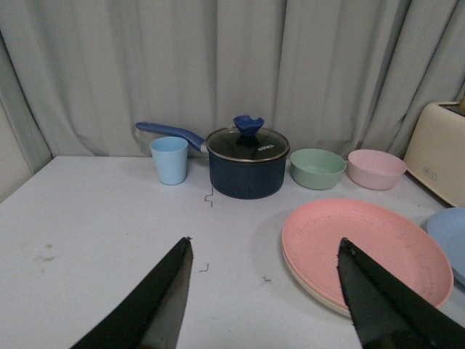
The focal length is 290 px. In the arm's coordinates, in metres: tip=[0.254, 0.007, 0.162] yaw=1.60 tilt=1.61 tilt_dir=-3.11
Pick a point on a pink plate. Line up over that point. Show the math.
Pink plate: pixel (396, 243)
Spot straight below the gripper: below the image
Error right in the image ~ 0.259 m
Error up in the image ~ 0.276 m
Image right, in the arm's axes = (cos(yaw), sin(yaw)) = (cos(1.60), sin(1.60)) = (-0.029, 1.000)
Image up, in the arm's axes = (-sin(yaw), cos(yaw)) = (-1.000, -0.029)
Move = error right * image right + error up * image up = 0.259 * (-0.029, 1.000) + 0.276 * (-1.000, -0.029) = (-0.284, 0.251) m
Goal = tip + move = (0.254, 0.007) + (-0.284, 0.251) = (-0.030, 0.258) m
Distance to move = sqrt((-0.284)**2 + 0.251**2) = 0.379 m
Lined up before the move (within 0.02 m)? 0.379 >= 0.02, so no
